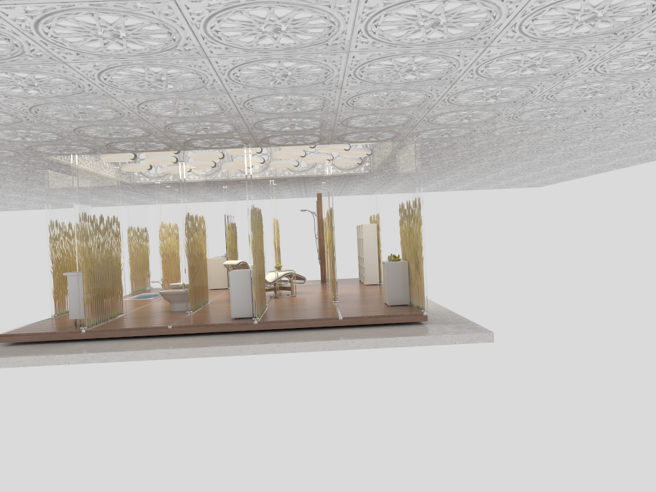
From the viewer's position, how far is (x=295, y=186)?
1708 cm

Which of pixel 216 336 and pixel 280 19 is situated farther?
pixel 216 336

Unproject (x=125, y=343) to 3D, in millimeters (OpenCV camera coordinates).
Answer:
(-2844, 1361, 7969)

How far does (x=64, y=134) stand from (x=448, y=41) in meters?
5.67

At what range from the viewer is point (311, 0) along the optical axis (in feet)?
12.8

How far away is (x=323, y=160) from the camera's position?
13542 mm

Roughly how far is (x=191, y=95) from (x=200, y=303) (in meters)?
5.00

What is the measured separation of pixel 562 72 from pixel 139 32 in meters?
4.22

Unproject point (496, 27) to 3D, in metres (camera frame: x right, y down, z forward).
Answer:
(1.36, -1.76, 4.57)

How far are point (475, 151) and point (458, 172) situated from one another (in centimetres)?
377

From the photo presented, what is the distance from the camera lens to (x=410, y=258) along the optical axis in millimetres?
9191

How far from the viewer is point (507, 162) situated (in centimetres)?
1363

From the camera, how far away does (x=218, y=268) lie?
14.6 meters

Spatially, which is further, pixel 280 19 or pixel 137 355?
pixel 137 355

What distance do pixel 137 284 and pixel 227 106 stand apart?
30.2ft

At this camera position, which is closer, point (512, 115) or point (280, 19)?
point (280, 19)

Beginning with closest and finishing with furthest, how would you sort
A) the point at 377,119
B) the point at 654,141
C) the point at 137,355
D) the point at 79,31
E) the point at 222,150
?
the point at 79,31
the point at 137,355
the point at 377,119
the point at 654,141
the point at 222,150

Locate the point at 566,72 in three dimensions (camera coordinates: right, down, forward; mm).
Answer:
(2507, -1827, 5969)

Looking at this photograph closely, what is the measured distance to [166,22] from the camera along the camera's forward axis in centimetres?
415

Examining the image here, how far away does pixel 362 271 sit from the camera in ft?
47.1

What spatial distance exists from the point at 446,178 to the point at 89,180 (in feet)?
36.0

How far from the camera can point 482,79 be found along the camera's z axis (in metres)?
6.09

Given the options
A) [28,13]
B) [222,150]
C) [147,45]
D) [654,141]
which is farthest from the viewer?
[222,150]
